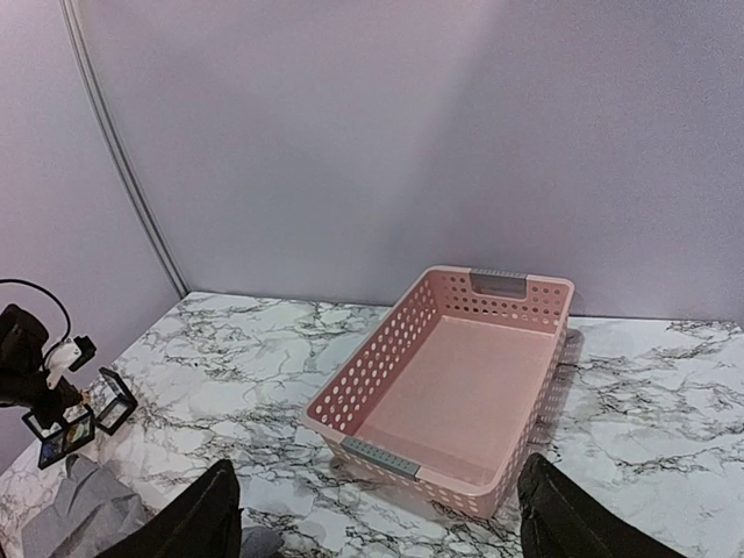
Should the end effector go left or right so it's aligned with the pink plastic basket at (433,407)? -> right
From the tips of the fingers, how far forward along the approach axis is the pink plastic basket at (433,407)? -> 0.278 m
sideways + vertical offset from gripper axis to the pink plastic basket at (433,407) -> 0.070 m to the right, then 0.237 m down
